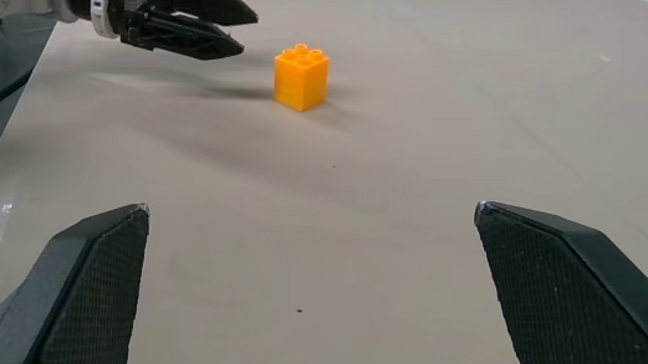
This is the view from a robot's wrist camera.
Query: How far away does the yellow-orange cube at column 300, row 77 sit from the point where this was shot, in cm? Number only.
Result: 36.3
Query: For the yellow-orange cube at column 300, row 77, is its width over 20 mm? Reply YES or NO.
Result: YES
